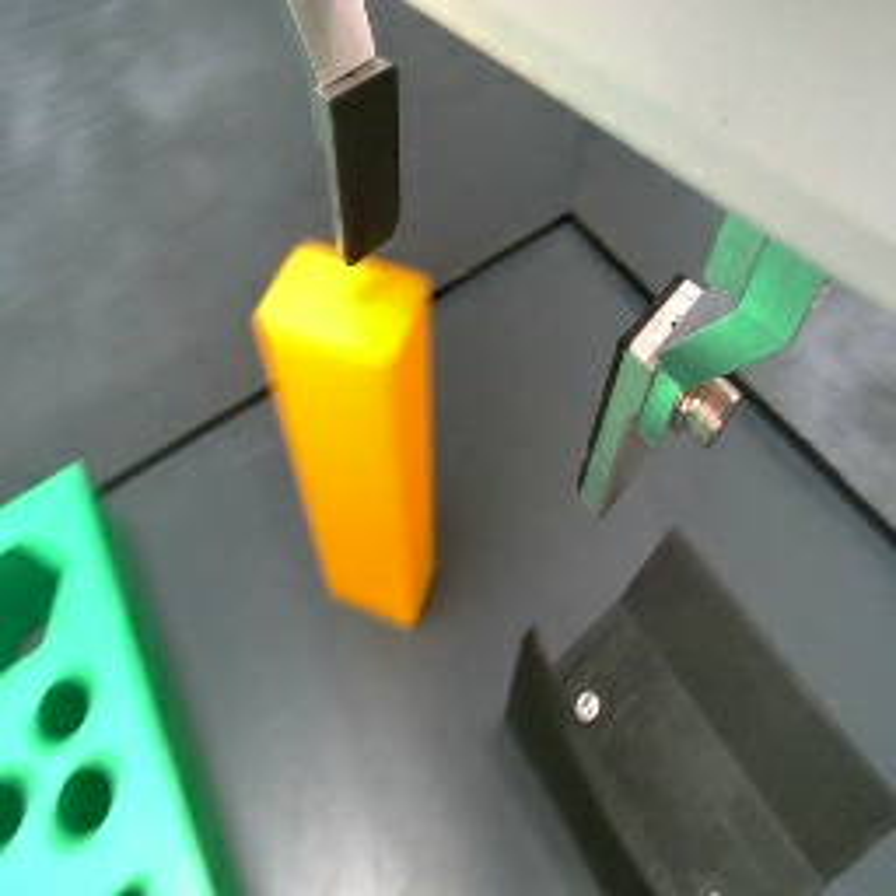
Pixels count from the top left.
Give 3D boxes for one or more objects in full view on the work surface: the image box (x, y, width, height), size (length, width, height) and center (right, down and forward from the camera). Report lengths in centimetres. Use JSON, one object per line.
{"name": "orange rectangular block", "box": [252, 245, 182, 381], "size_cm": [5.2, 3.4, 15.0], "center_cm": [-3.4, 1.1, 23.7]}

